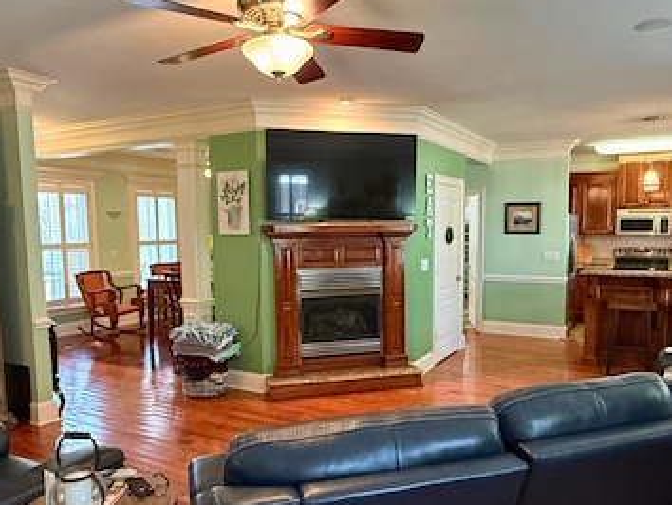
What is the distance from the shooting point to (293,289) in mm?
5456

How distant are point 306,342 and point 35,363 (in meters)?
2.29

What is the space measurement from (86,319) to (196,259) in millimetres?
3719

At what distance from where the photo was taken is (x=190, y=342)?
206 inches

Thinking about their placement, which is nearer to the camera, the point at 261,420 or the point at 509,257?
the point at 261,420

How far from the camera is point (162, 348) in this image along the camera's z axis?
748 cm

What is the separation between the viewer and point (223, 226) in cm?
563

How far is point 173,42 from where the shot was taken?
3.73 metres

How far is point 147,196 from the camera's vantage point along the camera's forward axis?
9537 mm

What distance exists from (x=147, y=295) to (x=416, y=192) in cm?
415

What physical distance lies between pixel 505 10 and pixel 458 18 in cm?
24

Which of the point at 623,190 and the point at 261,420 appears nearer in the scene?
the point at 261,420

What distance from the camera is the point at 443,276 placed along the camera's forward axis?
6.93m

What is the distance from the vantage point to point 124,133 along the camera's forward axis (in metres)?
6.17

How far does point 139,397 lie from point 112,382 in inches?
28.6

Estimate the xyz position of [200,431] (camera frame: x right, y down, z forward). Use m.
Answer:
(-1.01, 1.33, 4.36)

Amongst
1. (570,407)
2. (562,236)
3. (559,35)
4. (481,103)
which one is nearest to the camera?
(570,407)

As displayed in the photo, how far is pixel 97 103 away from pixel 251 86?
150 centimetres

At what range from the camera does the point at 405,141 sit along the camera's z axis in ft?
19.3

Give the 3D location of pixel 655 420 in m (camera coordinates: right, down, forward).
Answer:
(1.02, 0.54, 1.97)

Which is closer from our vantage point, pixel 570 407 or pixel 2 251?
pixel 570 407

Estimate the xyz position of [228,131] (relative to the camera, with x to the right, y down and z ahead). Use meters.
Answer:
(-0.97, -1.05, 5.59)

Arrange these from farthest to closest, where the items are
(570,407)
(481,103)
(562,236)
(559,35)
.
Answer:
(562,236) → (481,103) → (559,35) → (570,407)
